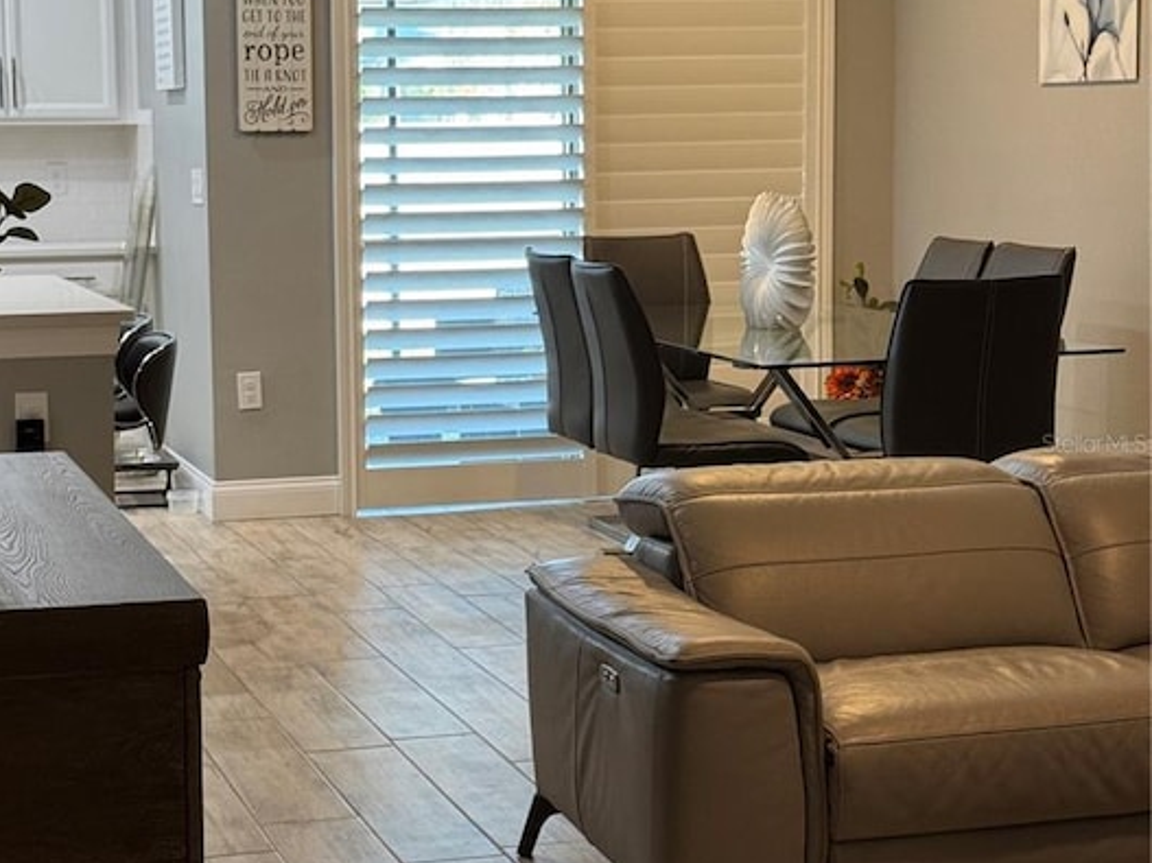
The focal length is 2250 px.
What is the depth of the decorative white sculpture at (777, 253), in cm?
621.1
